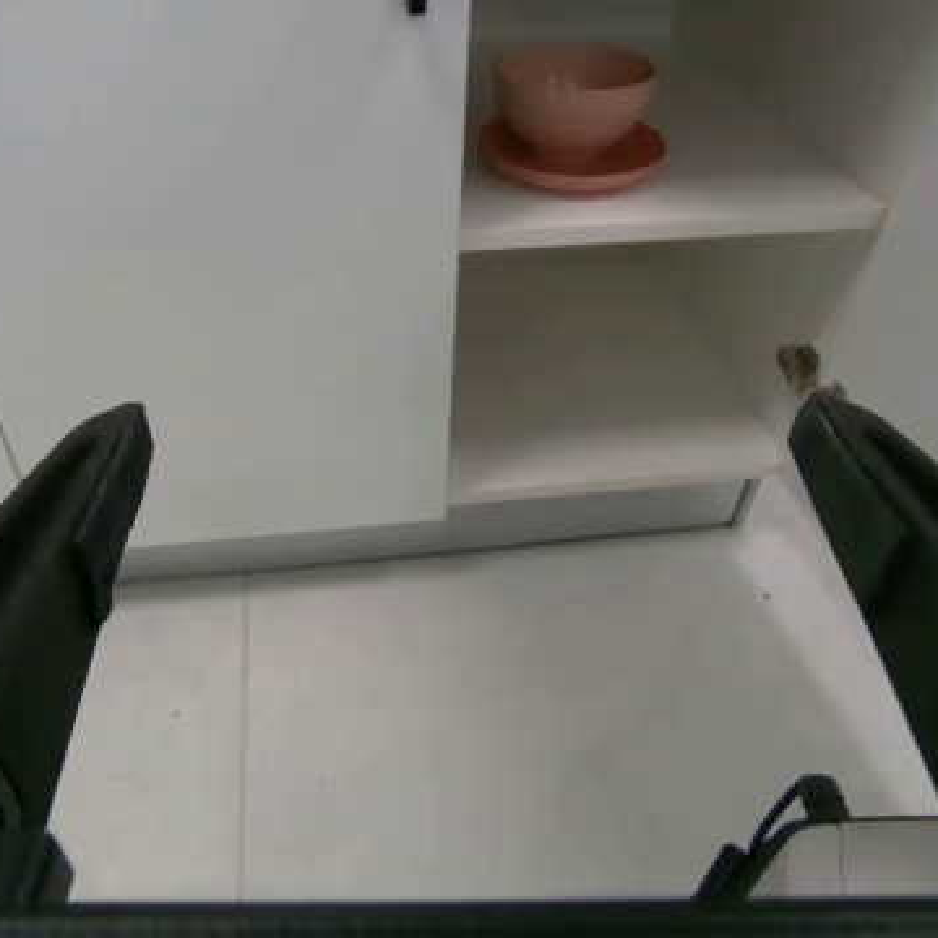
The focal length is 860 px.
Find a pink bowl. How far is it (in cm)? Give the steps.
Position in the image: (551, 102)
Edge pixels: (498, 101), (647, 101)
Size in the image = 647 − 498 = 149 px
Physical size ≈ 12.9 cm
Distance from the camera = focal length × physical size ÷ size in the image = 860 × 12.9 ÷ 149 = 74.5 cm
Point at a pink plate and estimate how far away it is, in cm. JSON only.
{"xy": [618, 168], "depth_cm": 74.4}
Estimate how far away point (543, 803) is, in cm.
76.8
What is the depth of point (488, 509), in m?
0.937
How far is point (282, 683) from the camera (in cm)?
84.9
